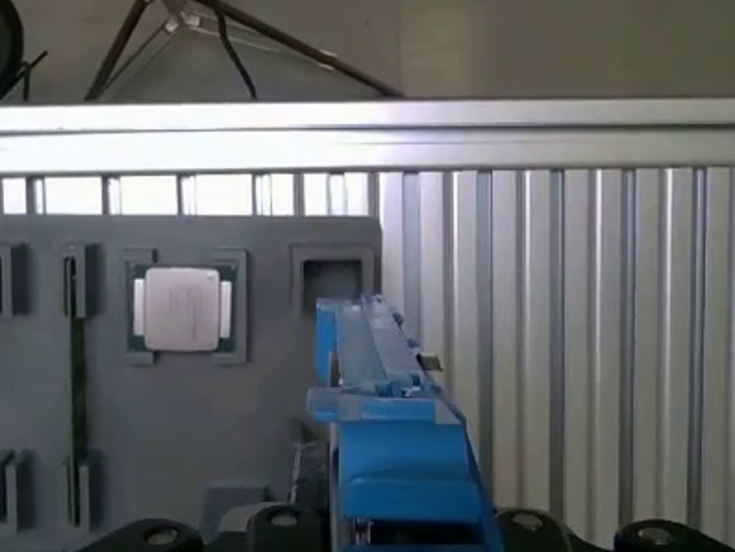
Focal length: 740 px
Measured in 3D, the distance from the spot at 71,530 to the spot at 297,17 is 96.6 cm.
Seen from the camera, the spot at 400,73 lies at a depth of 119.5 cm.
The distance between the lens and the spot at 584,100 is 40.6 cm.
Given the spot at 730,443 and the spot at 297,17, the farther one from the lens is the spot at 297,17.
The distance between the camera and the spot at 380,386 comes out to 13.9 cm.
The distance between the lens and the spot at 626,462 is 42.2 cm.
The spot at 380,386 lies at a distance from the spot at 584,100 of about 31.3 cm.
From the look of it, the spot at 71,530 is 37.4 cm from the camera.
